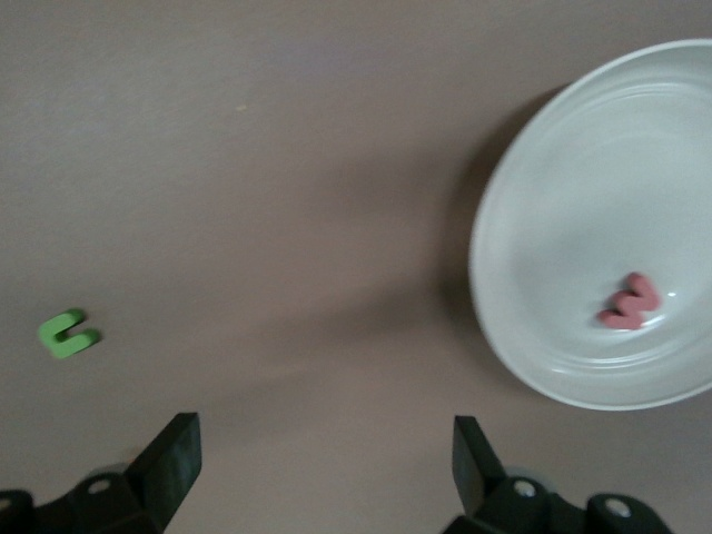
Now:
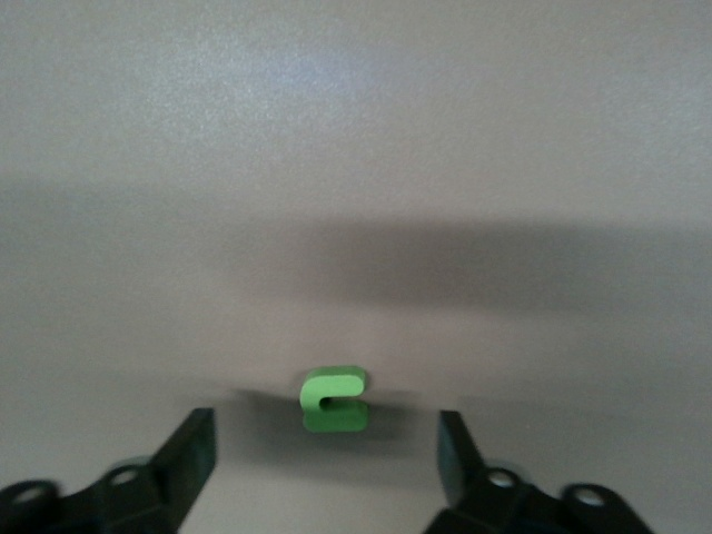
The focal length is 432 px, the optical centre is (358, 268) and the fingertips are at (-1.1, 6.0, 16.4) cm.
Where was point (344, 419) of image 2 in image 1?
[74, 343]
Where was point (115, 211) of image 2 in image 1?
out of view
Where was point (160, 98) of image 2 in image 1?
out of view
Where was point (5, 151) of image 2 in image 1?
out of view
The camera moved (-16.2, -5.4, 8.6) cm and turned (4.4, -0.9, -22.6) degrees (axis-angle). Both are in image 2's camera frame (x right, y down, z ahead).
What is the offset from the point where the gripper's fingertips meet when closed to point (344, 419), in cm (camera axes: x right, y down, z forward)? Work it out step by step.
Match in image 1: (74, 343)
Lens distortion: small
Corrected for the turn = (74, 343) rotated by (-4.4, 0.9, 22.6) degrees = (68, 262)
Parallax in x = 68 - 344 = -276 px
Pixels from centre = 68 - 358 = -290 px
Depth = (focal length × move right - pixels from centre × move ahead) / parallax = (432 × (-16.2) - (-290) × 8.6) / (-276) = (-6998.4 - (-2494)) / (-276) = -4504.4 / (-276) = 16.3 cm
Right of the camera = (x - centre x) × depth / focal length = (344 - 358) × 16.3 / 432 = -0.5 cm
Down from the camera = (y - centre y) × depth / focal length = (419 - 268) × 16.3 / 432 = 5.7 cm
From the fingertips = (right, down, depth) - fingertips = (-0.5, 5.7, 16.3) - (-1.1, 6.0, 16.4) = (0.6, -0.3, -0.1) cm
Between the fingers? yes
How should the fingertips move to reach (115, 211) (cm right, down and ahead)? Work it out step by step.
Match in image 1: out of view, so can't triangulate
Depth by eye ≈ 15.7 cm
Right of the camera = (x - centre x) × depth / focal length = (115 - 358) × 15.7 / 432 = -8.8 cm
Down from the camera = (y - centre y) × depth / focal length = (211 - 268) × 15.7 / 432 = -2.1 cm
From the fingertips = (right, down, depth) - fingertips = (-8.8, -2.1, 15.7) - (-1.1, 6.0, 16.4) = (-7.7, -8.1, -0.7) cm
Between the fingers? no
